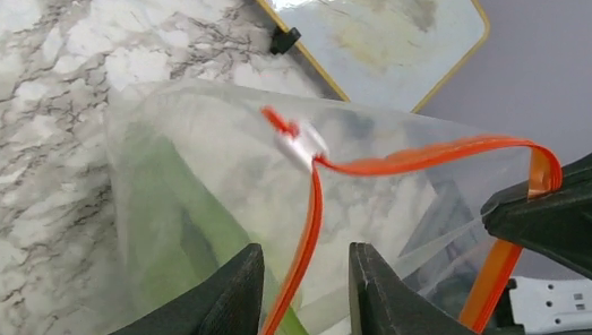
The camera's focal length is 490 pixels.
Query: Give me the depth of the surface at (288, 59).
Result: About 58.6cm.
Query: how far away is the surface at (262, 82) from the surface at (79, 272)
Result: About 28.0cm.
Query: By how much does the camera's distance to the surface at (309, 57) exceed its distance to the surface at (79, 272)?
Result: About 23.2cm.
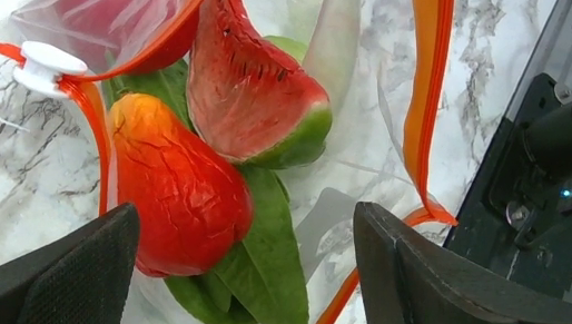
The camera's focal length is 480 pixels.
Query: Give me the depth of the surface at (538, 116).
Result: About 51.0cm.
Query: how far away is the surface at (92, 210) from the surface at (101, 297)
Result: About 20.4cm.
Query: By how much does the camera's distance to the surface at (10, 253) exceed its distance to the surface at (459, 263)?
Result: About 17.6cm.
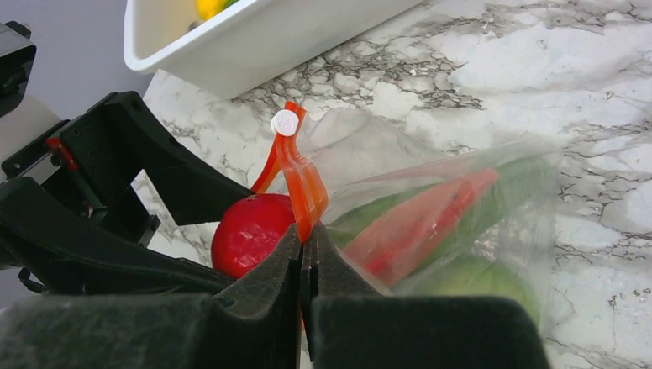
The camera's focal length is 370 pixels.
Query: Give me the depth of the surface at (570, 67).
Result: About 34.2cm.
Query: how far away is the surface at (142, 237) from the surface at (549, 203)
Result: About 33.4cm.
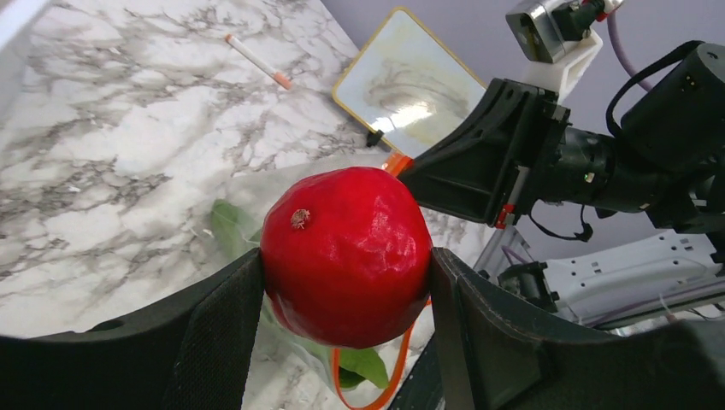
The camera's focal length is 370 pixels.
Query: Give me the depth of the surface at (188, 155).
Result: About 45.1cm.
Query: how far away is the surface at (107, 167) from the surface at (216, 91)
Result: About 19.6cm.
